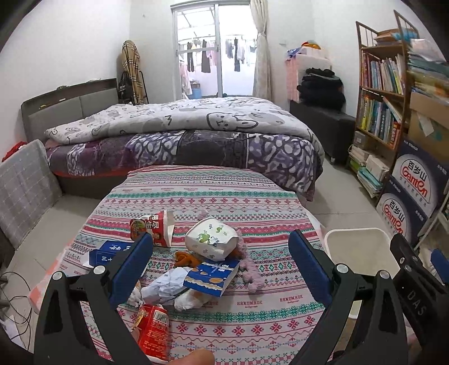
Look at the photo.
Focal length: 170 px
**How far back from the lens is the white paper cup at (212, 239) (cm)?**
29.0 centimetres

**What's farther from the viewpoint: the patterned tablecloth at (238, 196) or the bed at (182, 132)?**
the bed

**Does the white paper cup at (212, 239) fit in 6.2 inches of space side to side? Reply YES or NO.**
YES

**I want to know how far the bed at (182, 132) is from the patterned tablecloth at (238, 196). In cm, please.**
41.9 centimetres

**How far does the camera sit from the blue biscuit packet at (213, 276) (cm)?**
22.2 centimetres

